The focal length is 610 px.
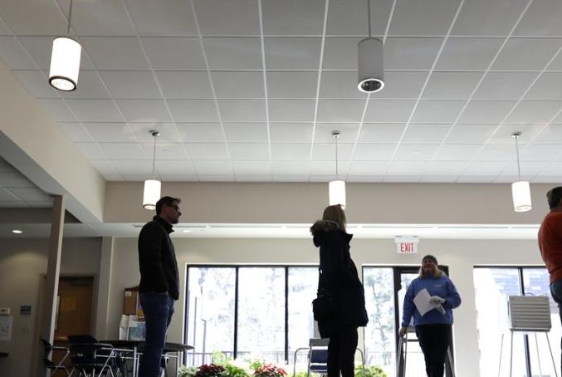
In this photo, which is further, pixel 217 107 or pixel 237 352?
pixel 237 352

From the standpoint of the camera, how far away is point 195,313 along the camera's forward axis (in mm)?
8882

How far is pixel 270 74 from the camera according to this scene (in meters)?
5.51

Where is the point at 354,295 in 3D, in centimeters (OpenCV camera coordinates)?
(40, 58, 325)

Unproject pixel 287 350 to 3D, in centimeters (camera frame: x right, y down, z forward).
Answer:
(10, 236, 866)

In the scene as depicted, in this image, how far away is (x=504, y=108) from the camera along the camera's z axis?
6079mm

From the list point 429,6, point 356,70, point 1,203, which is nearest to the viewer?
point 429,6

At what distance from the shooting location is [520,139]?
684 cm

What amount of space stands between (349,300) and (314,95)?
3.05 meters

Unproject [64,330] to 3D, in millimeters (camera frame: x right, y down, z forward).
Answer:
(-3138, 2071, 8917)

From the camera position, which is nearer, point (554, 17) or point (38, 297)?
point (554, 17)

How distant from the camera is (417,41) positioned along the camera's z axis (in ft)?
16.2

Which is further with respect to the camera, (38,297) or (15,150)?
(38,297)

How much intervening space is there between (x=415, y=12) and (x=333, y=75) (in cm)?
114

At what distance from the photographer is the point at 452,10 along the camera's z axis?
14.9 ft

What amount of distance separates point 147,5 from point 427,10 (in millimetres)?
2047

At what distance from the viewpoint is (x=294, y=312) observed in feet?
28.9

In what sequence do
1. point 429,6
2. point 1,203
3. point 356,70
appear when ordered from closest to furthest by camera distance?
point 429,6
point 356,70
point 1,203

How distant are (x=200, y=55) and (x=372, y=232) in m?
4.34

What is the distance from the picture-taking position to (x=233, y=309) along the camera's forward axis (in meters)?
8.90

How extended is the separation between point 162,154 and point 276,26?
10.1 ft

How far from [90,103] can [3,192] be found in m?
2.15

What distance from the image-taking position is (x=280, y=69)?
5.42 metres
